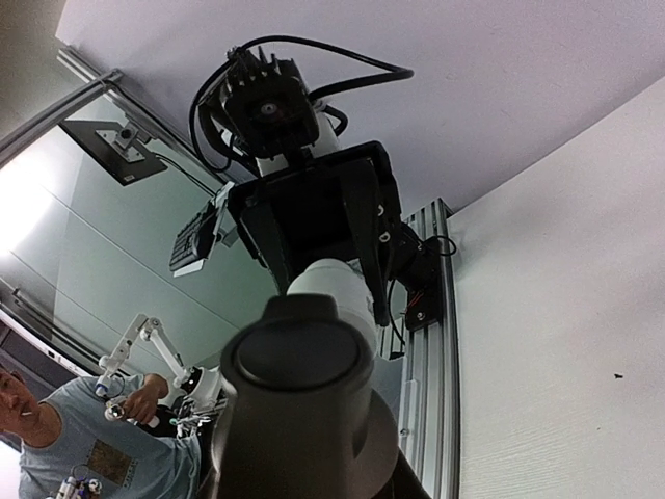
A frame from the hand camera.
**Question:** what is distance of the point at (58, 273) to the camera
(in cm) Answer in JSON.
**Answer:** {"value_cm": 205.4}

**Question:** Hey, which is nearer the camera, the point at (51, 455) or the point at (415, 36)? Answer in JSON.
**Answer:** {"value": "point at (415, 36)"}

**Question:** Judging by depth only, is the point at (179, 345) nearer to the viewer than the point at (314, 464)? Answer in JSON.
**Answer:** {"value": false}

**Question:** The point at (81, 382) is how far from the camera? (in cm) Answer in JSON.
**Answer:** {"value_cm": 91.6}

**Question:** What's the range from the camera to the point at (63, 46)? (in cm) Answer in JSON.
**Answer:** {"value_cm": 59.0}

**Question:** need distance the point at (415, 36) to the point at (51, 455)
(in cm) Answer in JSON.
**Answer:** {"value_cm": 130.0}

